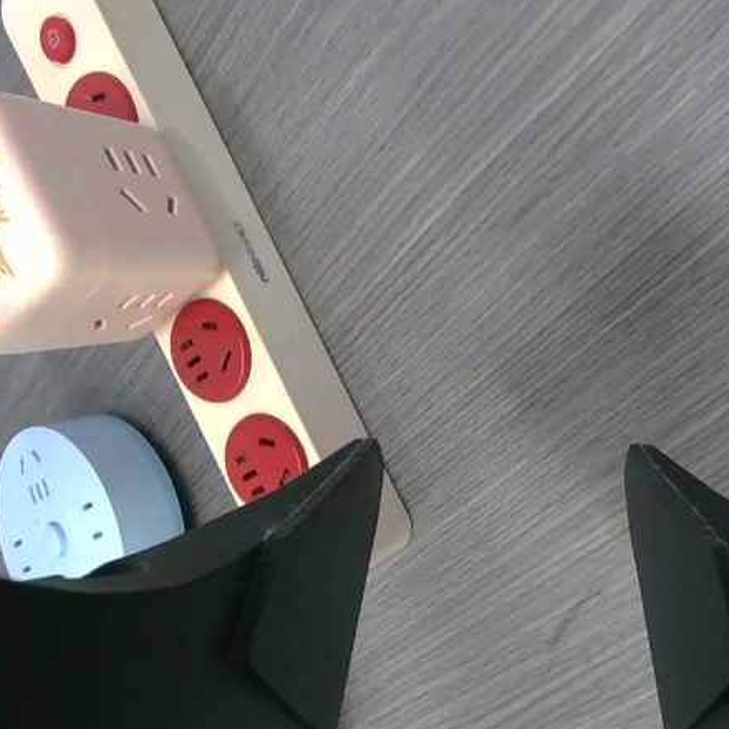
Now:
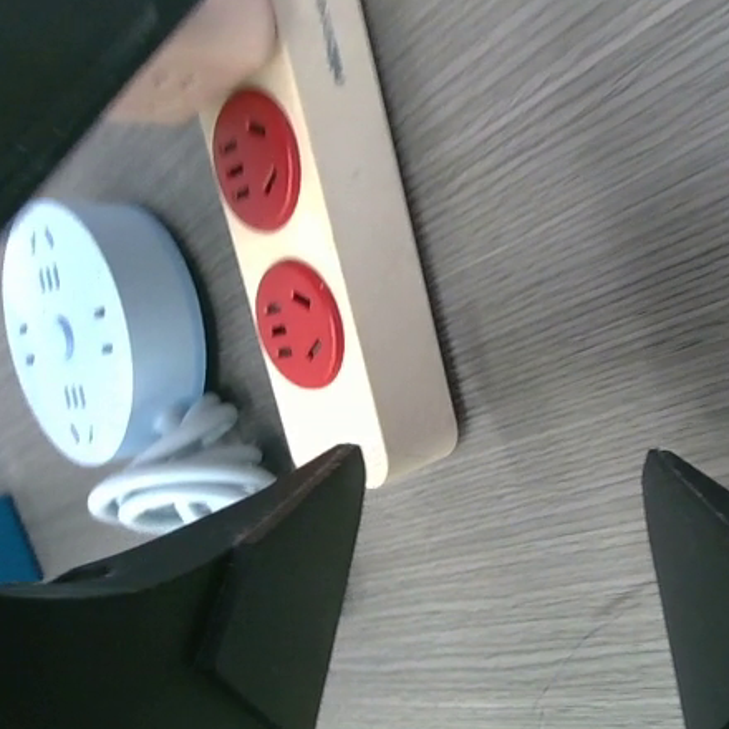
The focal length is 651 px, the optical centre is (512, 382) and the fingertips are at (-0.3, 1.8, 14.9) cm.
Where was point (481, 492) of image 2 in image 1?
[433, 570]
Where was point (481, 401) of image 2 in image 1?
[415, 492]
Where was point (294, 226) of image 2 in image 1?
[250, 388]
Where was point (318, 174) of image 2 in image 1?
[264, 345]
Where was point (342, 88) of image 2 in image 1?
[267, 283]
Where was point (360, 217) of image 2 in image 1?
[299, 370]
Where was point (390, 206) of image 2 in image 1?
[318, 357]
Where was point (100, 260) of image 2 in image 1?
[83, 460]
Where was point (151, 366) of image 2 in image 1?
[138, 537]
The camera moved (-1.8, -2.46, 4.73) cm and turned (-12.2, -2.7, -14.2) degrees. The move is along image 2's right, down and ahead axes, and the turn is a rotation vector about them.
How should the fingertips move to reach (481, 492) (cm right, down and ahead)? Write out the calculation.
In image 1: (433, 570)
Lens distortion: small
Without the rotation = (433, 570) rotated by (12.2, 2.7, 14.2) degrees = (441, 407)
Shift in y = 407 - 492 = -85 px
Pixels from centre = 407 - 382 = 25 px
Depth = (focal length * move down - pixels from centre * move ahead) / shift = (651 * (-2.46) - 25 * 4.73) / (-85) = (-1601.46 - 118.25) / (-85) = -1719.71 / (-85) = 20.2 cm
Right of the camera = (x - centre x) * depth / focal length = (481 - 512) * 20.2 / 651 = -1.0 cm
Down from the camera = (y - centre y) * depth / focal length = (492 - 382) * 20.2 / 651 = 3.4 cm
Offset = (right, down, depth) - fingertips = (-1.0, 3.4, 20.2) - (-0.3, 1.8, 14.9) = (-0.7, 1.6, 5.3) cm
If I closed now, would that point be between the fingertips? no
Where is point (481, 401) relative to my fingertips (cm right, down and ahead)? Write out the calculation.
In image 1: (415, 492)
Lens distortion: small
Without the rotation = (415, 492) rotated by (12.2, 2.7, 14.2) degrees = (440, 331)
Shift in y = 331 - 401 = -70 px
Pixels from centre = 331 - 382 = -51 px
Depth = (focal length * move down - pixels from centre * move ahead) / shift = (651 * (-2.46) - (-51) * 4.73) / (-70) = (-1601.46 - (-241.23)) / (-70) = -1360.23 / (-70) = 19.4 cm
Right of the camera = (x - centre x) * depth / focal length = (481 - 512) * 19.4 / 651 = -0.9 cm
Down from the camera = (y - centre y) * depth / focal length = (401 - 382) * 19.4 / 651 = 0.6 cm
Offset = (right, down, depth) - fingertips = (-0.9, 0.6, 19.4) - (-0.3, 1.8, 14.9) = (-0.6, -1.2, 4.5) cm
If I closed now, would that point be between the fingertips? no
